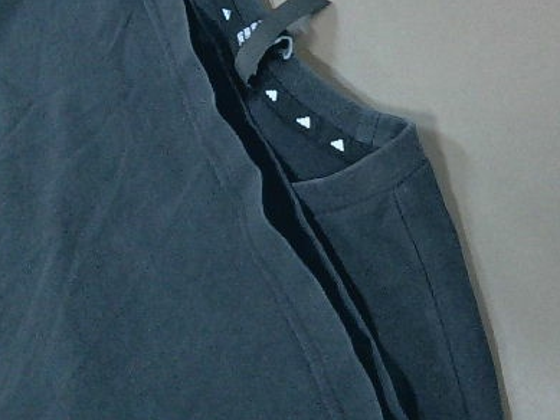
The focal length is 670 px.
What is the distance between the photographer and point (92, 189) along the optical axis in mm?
332

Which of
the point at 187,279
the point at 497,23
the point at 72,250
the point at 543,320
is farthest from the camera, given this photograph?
the point at 72,250

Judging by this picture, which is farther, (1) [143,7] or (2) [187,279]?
(1) [143,7]

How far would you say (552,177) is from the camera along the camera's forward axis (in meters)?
0.236

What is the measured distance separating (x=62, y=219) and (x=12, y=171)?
1.90 inches

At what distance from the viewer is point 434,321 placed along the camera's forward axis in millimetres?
246

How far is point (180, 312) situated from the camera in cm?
29.9

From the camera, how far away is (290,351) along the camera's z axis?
269 mm

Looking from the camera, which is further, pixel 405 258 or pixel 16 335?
pixel 16 335

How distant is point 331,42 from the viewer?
291mm

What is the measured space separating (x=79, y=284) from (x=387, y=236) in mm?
155

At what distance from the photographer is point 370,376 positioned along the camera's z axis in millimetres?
249

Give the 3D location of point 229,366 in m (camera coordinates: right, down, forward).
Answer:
(-0.021, 0.064, 0.283)

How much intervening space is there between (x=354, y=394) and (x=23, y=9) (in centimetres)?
28.2

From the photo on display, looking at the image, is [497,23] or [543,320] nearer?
[543,320]

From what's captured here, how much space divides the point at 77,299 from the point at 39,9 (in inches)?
6.58

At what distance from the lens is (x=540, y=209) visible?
0.779 ft

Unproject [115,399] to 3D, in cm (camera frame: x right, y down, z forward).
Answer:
(-7.2, 8.3, 30.6)

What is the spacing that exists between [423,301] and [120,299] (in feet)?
0.469

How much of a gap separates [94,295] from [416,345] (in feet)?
0.510

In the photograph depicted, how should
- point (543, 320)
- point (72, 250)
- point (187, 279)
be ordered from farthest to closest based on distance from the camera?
1. point (72, 250)
2. point (187, 279)
3. point (543, 320)

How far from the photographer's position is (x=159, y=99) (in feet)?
1.052

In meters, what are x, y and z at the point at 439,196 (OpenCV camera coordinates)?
(0.061, -0.005, 0.250)
